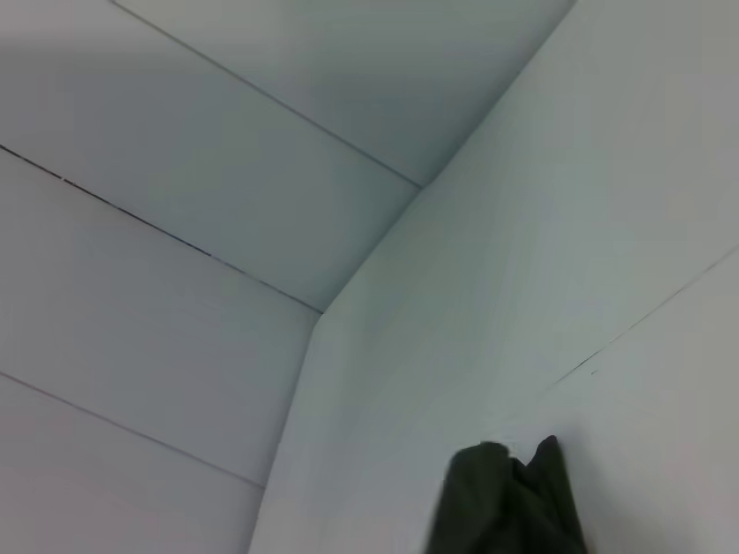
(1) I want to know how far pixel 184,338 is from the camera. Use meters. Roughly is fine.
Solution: 1.19 m
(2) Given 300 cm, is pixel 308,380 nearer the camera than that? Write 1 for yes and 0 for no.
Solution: 1
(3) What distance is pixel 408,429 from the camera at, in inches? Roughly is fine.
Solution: 28 in
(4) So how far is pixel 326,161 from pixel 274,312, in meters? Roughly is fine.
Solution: 0.33 m
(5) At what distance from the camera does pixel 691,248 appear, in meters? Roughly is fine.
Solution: 0.45 m
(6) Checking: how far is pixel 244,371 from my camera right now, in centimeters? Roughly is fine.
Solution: 121 cm
